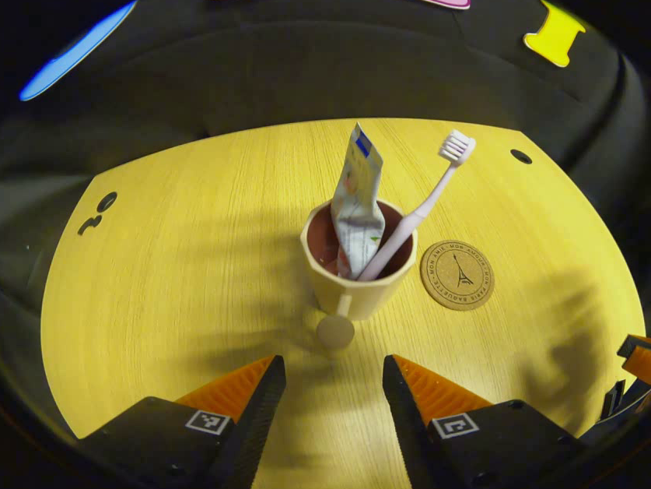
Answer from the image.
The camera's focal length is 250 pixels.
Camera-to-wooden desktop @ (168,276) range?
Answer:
24.7 cm
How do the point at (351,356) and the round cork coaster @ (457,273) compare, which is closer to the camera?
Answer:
the point at (351,356)
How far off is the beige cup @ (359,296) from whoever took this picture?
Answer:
14.9 cm
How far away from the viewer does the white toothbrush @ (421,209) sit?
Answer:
15.8 cm
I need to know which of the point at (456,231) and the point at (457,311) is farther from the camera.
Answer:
the point at (456,231)
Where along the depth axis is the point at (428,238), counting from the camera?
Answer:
26.9 cm
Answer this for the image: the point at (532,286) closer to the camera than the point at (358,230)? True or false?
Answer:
false
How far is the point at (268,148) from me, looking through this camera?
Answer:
38.0 cm
